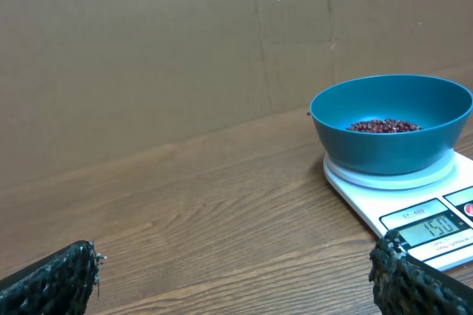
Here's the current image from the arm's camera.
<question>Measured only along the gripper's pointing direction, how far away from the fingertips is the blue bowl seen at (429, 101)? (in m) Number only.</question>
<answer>0.282</answer>
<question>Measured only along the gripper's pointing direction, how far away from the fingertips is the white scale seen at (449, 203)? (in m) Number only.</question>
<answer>0.164</answer>
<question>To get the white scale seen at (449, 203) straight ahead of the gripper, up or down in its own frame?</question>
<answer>down</answer>
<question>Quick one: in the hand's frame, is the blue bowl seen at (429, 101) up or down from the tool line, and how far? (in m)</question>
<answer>0.025 down</answer>
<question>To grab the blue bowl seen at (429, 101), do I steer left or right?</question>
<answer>right</answer>
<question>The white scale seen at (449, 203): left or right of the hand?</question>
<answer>right</answer>
